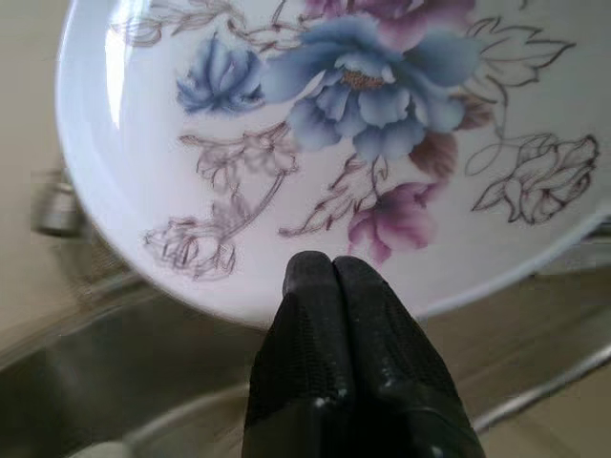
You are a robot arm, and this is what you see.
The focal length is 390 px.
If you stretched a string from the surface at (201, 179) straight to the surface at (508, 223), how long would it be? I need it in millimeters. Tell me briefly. My estimate is 117 millimetres.
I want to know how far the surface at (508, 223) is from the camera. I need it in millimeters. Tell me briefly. 113 millimetres.
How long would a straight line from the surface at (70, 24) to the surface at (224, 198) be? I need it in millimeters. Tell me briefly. The distance is about 102 millimetres.
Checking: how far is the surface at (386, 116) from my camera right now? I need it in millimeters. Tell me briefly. I'd say 138 millimetres.
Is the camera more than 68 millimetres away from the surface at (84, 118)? yep
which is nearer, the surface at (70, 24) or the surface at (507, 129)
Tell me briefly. The surface at (507, 129), I think.
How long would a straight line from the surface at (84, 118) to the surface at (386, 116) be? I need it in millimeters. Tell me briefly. Just about 127 millimetres.
